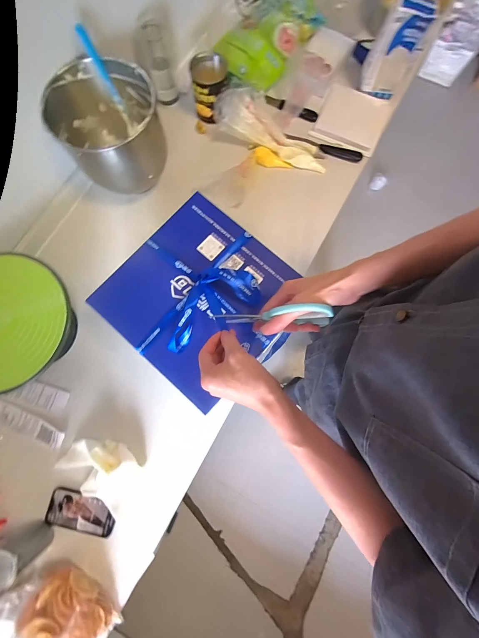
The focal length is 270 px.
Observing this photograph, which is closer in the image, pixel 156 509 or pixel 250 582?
pixel 156 509

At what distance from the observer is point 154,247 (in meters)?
0.50

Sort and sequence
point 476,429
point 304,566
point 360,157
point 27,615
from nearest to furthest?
1. point 476,429
2. point 27,615
3. point 360,157
4. point 304,566

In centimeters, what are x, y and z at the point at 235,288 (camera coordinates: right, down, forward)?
(-0.7, -5.1, 44.7)

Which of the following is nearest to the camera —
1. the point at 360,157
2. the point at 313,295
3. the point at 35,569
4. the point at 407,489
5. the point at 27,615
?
the point at 407,489

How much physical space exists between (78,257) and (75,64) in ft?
1.28

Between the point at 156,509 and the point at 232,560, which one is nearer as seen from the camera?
the point at 156,509

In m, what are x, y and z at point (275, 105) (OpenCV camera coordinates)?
(0.105, -0.630, 0.789)

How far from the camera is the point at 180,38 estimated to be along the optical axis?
80.4 centimetres

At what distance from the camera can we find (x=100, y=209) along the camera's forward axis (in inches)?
26.57

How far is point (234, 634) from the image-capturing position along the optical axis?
1241mm

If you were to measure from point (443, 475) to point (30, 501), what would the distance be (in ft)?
2.64

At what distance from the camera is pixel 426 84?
175.7 centimetres

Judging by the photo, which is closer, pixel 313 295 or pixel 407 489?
pixel 407 489

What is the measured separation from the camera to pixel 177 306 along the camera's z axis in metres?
0.48

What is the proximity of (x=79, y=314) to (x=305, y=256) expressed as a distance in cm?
63.9

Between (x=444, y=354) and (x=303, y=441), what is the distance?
175mm

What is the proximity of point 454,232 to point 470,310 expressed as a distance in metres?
0.14

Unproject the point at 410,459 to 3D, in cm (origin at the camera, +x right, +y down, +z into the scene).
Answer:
(14.6, 12.0, 22.9)

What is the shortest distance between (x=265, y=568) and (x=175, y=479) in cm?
103.0

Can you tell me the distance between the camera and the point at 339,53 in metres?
0.81

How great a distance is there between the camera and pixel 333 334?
1.611ft

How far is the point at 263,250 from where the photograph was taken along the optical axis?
1.661ft
